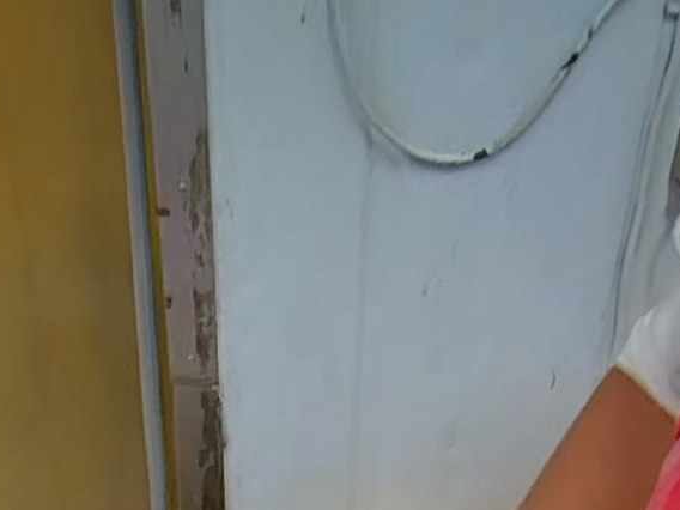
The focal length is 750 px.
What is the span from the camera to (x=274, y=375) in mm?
825

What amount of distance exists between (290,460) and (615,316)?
0.413 meters

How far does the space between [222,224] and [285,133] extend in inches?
5.19

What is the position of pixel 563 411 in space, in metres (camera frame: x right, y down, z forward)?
(0.271, 0.190, 0.892)

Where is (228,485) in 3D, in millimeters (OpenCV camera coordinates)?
(-125, 257, 841)

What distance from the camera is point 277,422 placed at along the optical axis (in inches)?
32.99

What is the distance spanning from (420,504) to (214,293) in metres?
0.387

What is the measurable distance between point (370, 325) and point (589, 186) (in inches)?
10.81

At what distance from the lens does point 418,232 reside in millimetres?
743

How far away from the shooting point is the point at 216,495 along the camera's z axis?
838 millimetres

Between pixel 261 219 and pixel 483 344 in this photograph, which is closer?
pixel 261 219

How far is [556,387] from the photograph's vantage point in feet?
2.895

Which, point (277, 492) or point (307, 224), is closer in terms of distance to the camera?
point (307, 224)

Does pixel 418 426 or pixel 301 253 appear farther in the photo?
pixel 418 426

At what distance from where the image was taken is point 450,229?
75.1cm

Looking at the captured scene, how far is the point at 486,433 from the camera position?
0.894 meters

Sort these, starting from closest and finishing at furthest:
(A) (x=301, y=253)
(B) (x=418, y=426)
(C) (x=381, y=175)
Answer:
1. (C) (x=381, y=175)
2. (A) (x=301, y=253)
3. (B) (x=418, y=426)

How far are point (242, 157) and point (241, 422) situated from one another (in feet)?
1.036

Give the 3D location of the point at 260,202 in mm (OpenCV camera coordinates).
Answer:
(-76, -50, 718)

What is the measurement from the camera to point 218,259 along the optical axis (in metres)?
0.727

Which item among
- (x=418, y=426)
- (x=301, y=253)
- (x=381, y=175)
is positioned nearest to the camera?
(x=381, y=175)

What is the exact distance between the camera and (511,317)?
0.839 metres

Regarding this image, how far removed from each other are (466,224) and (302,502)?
0.383 meters
